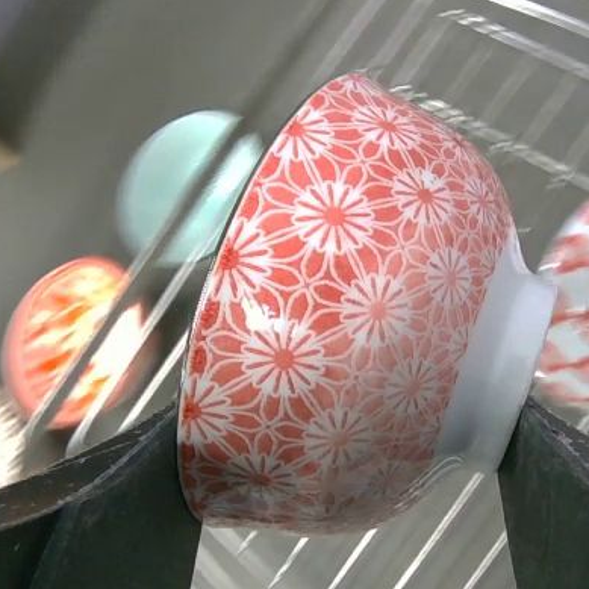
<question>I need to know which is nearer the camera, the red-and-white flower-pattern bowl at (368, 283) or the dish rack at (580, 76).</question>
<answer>the red-and-white flower-pattern bowl</answer>
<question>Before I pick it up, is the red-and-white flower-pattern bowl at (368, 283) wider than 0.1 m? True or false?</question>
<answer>false</answer>
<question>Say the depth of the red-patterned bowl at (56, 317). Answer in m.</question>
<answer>0.444 m</answer>
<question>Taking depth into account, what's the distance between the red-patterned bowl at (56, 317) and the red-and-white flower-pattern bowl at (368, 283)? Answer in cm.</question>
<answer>41.6 cm</answer>
